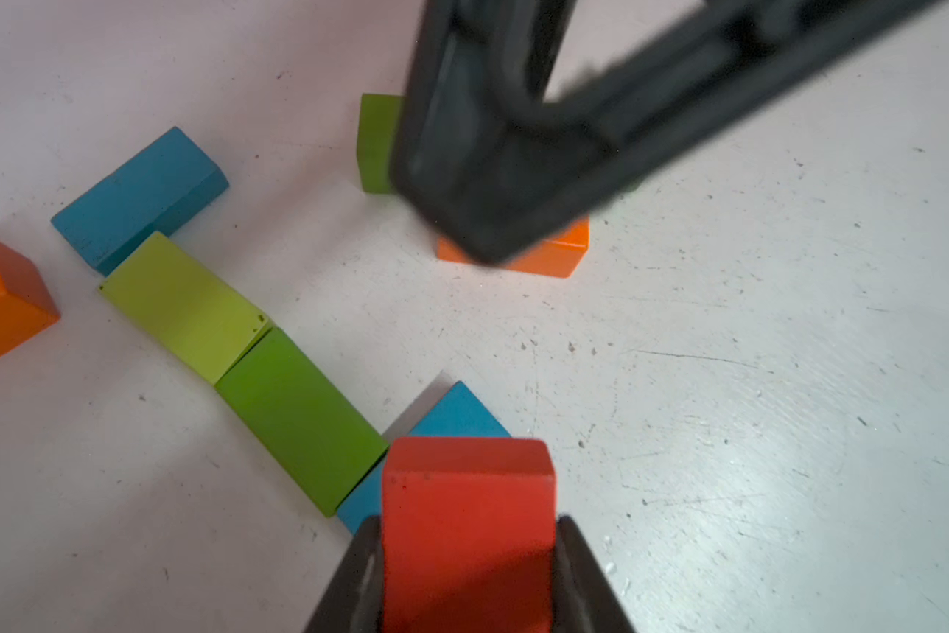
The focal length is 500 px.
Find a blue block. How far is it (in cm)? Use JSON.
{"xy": [166, 183], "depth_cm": 20.3}
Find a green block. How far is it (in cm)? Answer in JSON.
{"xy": [294, 410], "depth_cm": 17.6}
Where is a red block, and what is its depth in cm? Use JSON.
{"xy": [466, 492], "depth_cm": 8.4}
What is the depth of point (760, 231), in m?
0.236
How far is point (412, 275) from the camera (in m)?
0.213
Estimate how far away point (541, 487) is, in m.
0.086
